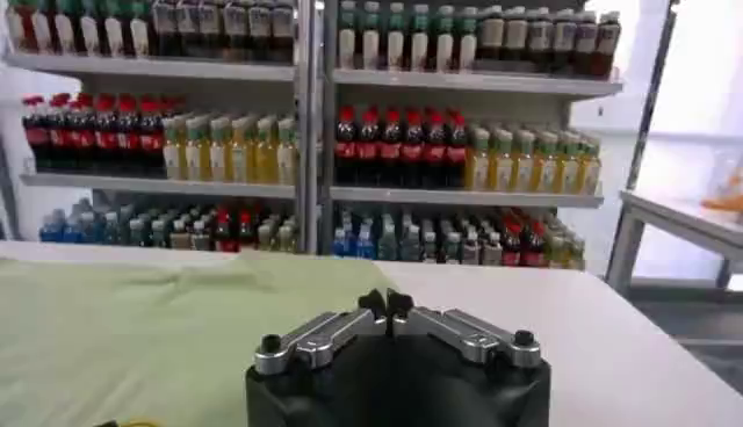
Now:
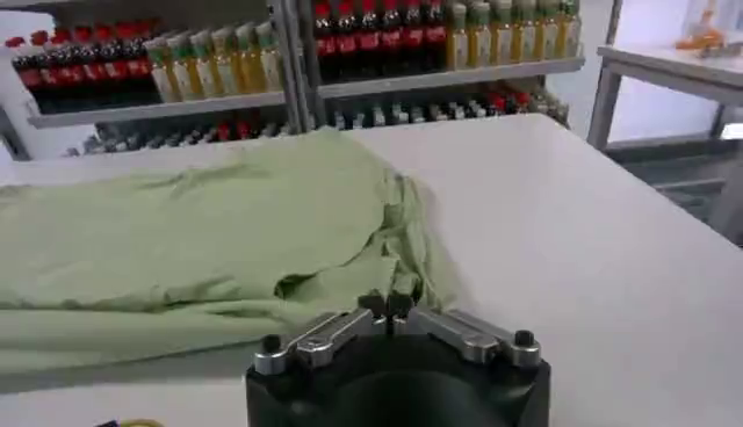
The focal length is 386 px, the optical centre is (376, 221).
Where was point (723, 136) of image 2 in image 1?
[730, 287]
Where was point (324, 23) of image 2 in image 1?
[346, 128]
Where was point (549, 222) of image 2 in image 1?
out of view
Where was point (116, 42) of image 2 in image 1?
[135, 114]
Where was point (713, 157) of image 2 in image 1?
[721, 306]
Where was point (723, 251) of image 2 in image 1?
out of view
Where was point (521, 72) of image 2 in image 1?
[538, 202]
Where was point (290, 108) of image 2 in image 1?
[298, 204]
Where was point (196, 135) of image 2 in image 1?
[194, 214]
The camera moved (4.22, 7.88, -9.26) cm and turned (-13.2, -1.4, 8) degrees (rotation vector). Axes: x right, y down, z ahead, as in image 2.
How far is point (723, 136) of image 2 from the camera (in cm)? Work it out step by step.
Same point in image 1: (730, 287)
Lens distortion: small
With the camera's turn undone = (730, 287) rotated by (13.2, 1.4, -8) degrees = (748, 146)
Parallax in x = 748 - 723 = 25 px
Pixels from centre = 748 - 376 = 372 px
Depth = (focal length · move right - pixels from centre · move ahead) / parallax = (386 · 4.22 - 372 · (-9.26)) / 25 = (1628.92 - (-3444.72)) / 25 = 5073.64 / 25 = 202.9 cm
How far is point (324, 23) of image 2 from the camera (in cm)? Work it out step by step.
Same point in image 1: (346, 128)
Lens distortion: small
With the camera's turn undone = (346, 128) rotated by (13.2, 1.4, -8) degrees = (333, 32)
Parallax in x = 333 - 324 = 9 px, too small to triangulate
Estimated depth ≈ 121.1 cm
